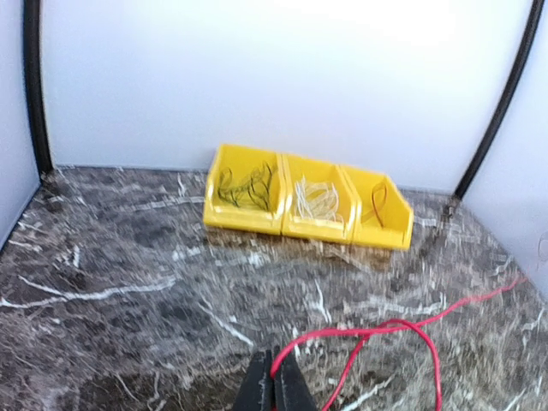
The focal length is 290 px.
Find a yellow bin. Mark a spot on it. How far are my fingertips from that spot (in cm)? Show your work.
Where the fingertips would meet: pixel (273, 362), depth ≈ 9.2 cm
Yellow bin: pixel (246, 196), depth ≈ 55.2 cm
Ahead = object depth - fingertip depth = 55.2 - 9.2 = 46.0 cm
Right of the fingertips ≈ -4.1 cm
Down from the fingertips ≈ -7.3 cm
Distance = sqrt(ahead^2 + right^2 + down^2) = sqrt(46.0^2 + (-4.1)^2 + (-7.3)^2) = 46.8 cm
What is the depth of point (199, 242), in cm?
43.7
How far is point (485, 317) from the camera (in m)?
0.410
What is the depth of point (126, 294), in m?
0.333
